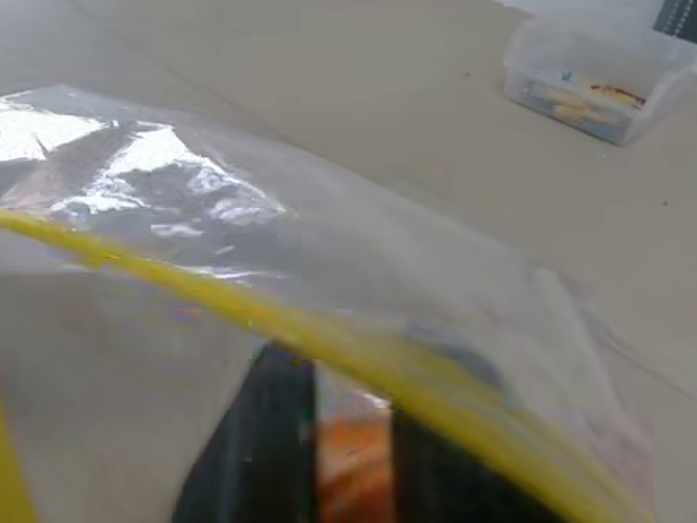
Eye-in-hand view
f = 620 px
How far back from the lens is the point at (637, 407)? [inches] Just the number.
8.5
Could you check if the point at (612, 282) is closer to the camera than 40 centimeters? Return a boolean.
True
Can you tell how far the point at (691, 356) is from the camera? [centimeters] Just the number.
24.4
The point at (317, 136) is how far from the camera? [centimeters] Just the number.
34.3
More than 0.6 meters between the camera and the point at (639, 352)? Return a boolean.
False
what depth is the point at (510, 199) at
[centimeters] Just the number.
32.1
